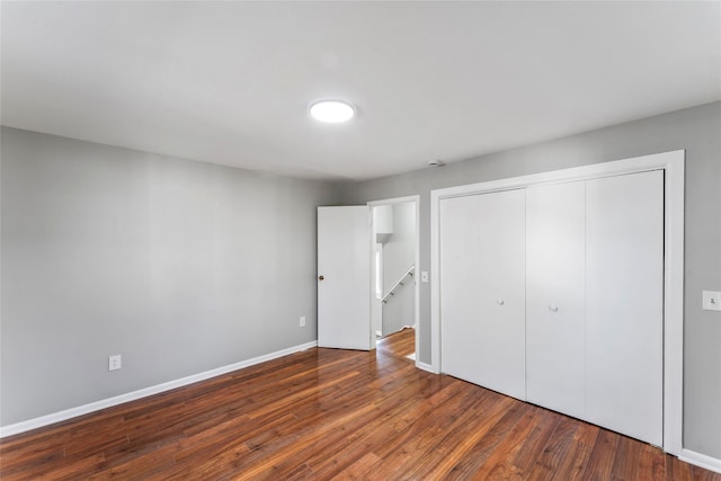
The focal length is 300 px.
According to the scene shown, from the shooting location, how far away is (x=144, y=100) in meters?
1.82

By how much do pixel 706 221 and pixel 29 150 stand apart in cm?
468

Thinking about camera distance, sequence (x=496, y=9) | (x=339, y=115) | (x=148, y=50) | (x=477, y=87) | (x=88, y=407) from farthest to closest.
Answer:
(x=88, y=407) → (x=339, y=115) → (x=477, y=87) → (x=148, y=50) → (x=496, y=9)

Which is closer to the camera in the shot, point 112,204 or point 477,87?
point 477,87

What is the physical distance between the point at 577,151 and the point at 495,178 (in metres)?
0.65

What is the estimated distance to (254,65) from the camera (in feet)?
4.83

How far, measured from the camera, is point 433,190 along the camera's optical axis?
10.9 ft

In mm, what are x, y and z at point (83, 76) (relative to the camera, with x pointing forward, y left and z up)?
(1553, 1418, 843)

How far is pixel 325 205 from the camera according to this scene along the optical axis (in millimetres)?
4324

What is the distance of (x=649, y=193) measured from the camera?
6.81 ft

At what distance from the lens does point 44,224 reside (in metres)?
2.34

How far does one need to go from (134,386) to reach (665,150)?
4544 millimetres

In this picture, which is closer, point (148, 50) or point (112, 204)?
point (148, 50)

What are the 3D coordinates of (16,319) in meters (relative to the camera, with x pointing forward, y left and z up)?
(2.22, 2.53, -0.58)

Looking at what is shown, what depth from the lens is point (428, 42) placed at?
1.30m

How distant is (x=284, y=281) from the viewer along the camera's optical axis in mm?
3871

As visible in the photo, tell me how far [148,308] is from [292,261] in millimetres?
1614

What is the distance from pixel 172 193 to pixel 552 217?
3481 mm

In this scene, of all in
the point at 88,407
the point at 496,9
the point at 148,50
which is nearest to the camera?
the point at 496,9

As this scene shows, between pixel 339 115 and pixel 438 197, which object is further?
pixel 438 197

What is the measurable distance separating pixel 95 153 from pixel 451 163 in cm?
326

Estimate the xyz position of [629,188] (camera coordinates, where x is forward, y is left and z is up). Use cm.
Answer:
(215, -191, 37)

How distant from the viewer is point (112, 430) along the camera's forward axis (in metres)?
2.27
